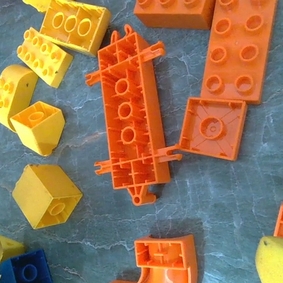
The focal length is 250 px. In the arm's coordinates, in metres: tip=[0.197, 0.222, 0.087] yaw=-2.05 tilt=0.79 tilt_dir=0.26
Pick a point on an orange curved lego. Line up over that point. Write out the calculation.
Orange curved lego: at (155, 275)
Where the gripper would land: (196, 221)
Error right in the picture ≈ -0.022 m
Error up in the picture ≈ -0.032 m
Picture right, in the arm's axes = (cos(yaw), sin(yaw)) = (cos(-2.05), sin(-2.05)) = (-0.461, -0.887)
Picture up, in the arm's axes = (-sin(yaw), cos(yaw)) = (0.887, -0.461)
Move = error right × picture right + error up × picture up = -0.022 × (-0.461, -0.887) + (-0.032) × (0.887, -0.461) = (-0.018, 0.034) m
Target = tip + move = (0.197, 0.222) + (-0.018, 0.034) = (0.179, 0.256) m
Distance to move = √((-0.018)² + 0.034²) = 0.038 m
Lined up already (within 0.02 m)? 0.038 ≥ 0.02, so no
